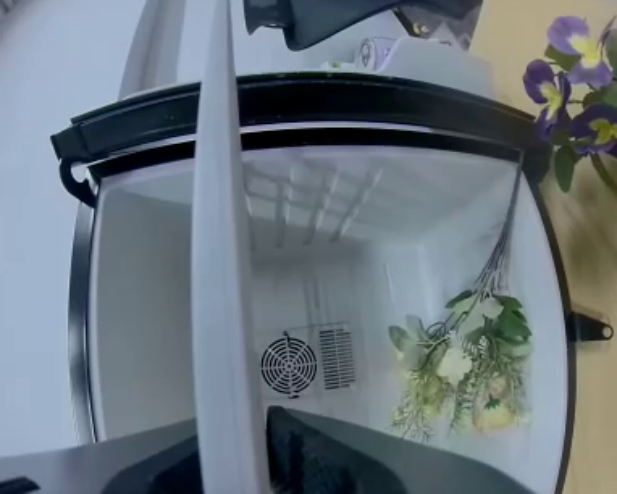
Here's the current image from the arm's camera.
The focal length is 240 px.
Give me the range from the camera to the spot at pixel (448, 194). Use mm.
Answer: 267mm
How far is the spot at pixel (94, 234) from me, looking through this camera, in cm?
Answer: 14.3cm
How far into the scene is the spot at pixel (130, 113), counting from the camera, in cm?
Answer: 13.9cm
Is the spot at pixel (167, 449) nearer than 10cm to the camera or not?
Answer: yes
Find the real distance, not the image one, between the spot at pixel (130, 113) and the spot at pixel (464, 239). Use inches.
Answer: 14.9in
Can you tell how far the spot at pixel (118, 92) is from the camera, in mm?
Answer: 613mm
